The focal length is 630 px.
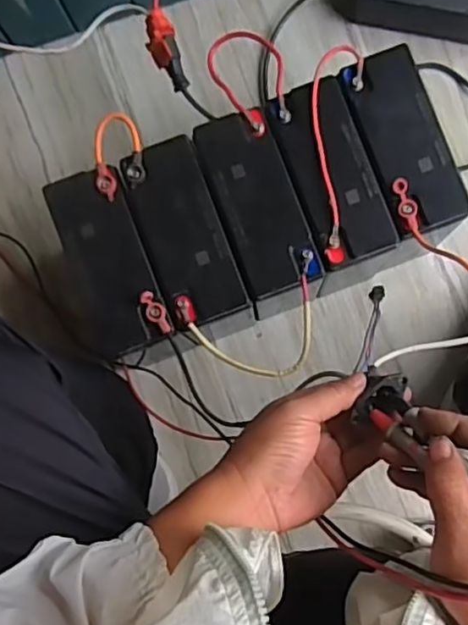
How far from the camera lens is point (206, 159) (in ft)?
2.047

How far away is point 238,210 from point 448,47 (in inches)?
15.91

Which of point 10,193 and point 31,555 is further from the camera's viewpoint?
point 10,193

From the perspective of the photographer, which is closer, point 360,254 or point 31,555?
point 31,555

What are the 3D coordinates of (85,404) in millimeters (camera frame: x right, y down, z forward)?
(-145, 92, 624)

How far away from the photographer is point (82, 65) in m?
0.833

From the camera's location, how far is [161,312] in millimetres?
601

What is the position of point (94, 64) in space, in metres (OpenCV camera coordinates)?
(-0.174, -0.309, 0.834)

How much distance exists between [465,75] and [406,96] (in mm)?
227

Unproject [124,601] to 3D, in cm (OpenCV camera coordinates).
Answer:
(-5.5, 14.6, 31.1)

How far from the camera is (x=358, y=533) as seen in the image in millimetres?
718

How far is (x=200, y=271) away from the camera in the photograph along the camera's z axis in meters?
0.606

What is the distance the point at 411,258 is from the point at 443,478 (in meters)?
0.455

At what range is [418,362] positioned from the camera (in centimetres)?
74.5

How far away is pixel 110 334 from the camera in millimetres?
637

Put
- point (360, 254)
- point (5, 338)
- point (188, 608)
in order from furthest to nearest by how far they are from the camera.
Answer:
point (360, 254) > point (5, 338) > point (188, 608)

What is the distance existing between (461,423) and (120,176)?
0.408 meters

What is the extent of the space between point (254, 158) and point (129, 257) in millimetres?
153

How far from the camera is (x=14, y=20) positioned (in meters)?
0.766

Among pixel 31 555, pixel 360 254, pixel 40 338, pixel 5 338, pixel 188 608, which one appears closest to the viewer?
pixel 188 608

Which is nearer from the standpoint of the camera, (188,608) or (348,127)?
(188,608)

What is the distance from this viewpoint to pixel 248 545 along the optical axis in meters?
0.314

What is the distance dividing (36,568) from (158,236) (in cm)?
34.9
